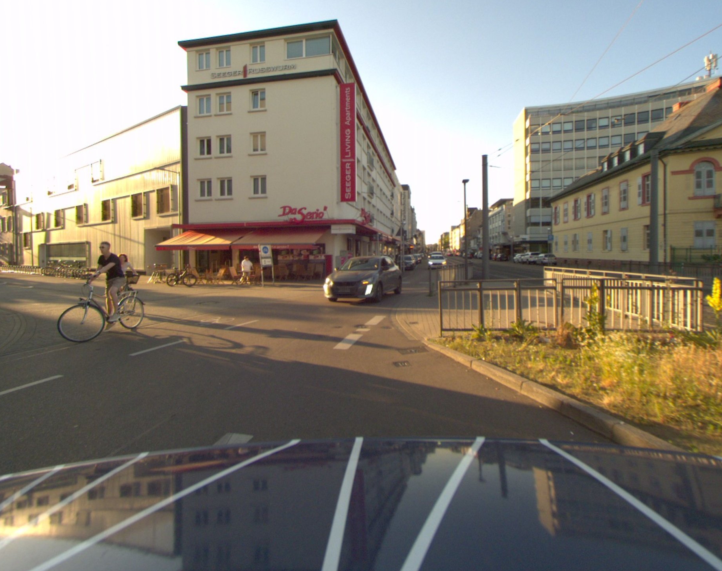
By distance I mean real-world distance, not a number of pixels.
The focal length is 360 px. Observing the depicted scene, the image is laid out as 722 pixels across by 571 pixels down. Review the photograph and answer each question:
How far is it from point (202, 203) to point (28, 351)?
19.0 metres

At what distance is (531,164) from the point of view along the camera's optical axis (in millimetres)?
62038

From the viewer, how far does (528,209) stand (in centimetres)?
6445

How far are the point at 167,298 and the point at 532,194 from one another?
63.2 metres

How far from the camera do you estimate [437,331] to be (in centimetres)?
748

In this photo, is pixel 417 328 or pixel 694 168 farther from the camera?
pixel 694 168

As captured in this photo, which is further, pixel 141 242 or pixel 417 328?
pixel 141 242

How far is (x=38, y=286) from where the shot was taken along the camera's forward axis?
21.8 m

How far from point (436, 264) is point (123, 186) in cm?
2846

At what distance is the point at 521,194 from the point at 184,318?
2774 inches

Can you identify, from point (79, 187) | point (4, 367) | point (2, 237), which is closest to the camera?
point (4, 367)

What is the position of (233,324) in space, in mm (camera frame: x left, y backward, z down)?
(3088, -8763, 912)

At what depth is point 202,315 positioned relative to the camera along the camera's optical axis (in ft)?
32.9

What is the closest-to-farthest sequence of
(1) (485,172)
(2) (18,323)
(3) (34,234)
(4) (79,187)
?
1. (2) (18,323)
2. (1) (485,172)
3. (4) (79,187)
4. (3) (34,234)

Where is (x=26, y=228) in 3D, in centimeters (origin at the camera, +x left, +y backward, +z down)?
(4126, -4366, -708)

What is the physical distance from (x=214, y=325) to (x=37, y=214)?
48.0 metres

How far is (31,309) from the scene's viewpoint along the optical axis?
39.3ft

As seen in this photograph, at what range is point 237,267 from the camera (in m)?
23.7

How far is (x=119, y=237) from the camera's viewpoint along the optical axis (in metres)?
29.8

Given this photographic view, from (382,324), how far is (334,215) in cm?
1484

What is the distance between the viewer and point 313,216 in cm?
2057

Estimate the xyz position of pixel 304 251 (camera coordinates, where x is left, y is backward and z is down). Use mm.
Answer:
(3563, -22246, -2152)

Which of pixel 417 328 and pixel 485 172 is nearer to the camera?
pixel 417 328
